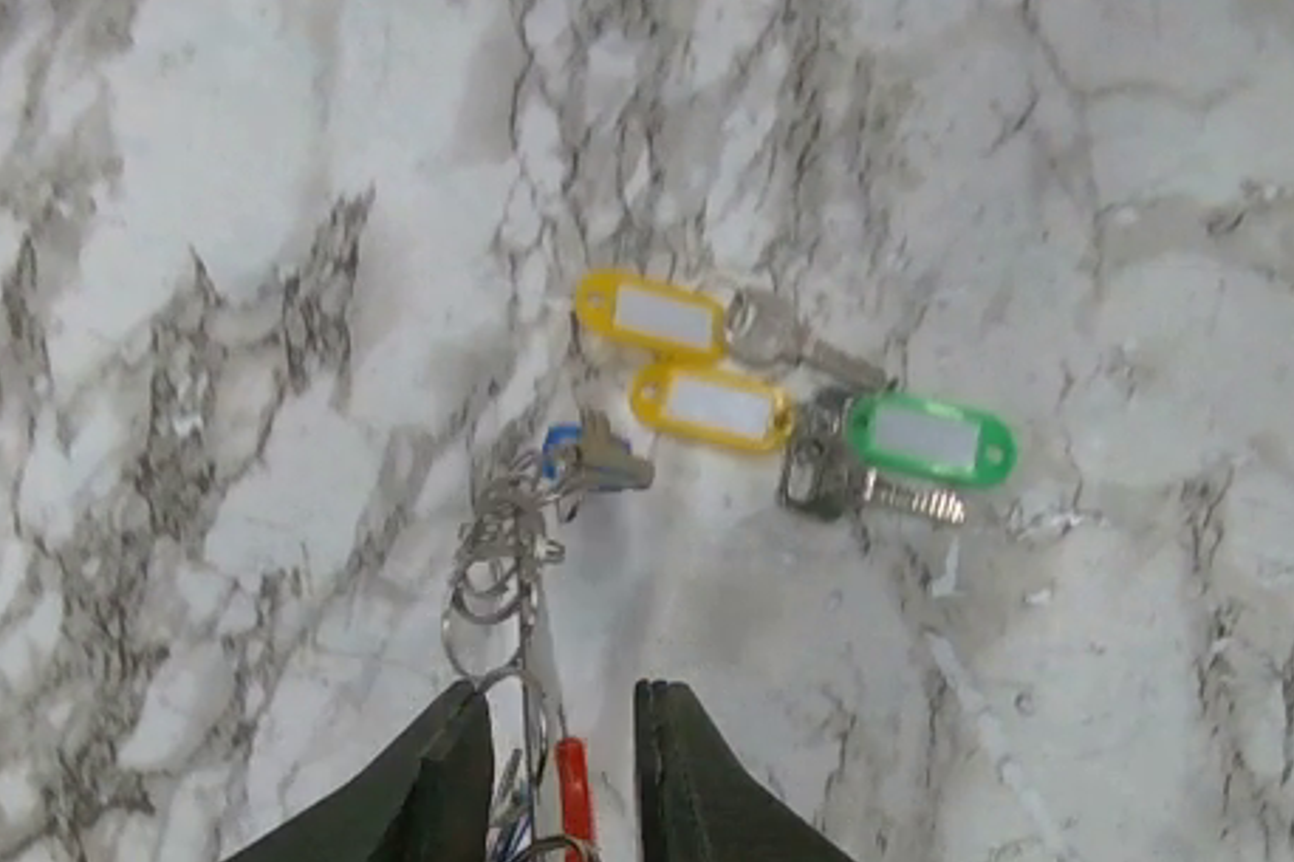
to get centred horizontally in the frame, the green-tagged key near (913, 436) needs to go left.
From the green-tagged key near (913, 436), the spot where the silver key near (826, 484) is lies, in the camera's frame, 25 mm left, 14 mm down and 1 mm back.
